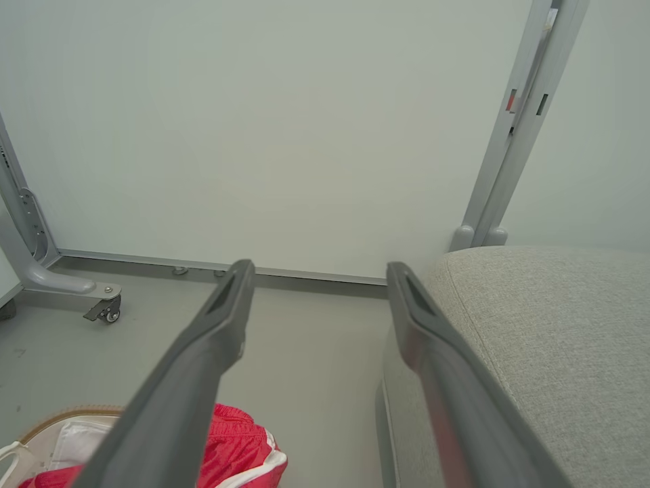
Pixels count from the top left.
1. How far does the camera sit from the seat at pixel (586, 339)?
0.290 m
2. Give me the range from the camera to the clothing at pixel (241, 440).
0.373 m
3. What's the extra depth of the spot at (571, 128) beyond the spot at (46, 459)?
0.228 m
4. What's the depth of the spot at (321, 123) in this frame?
0.614 m
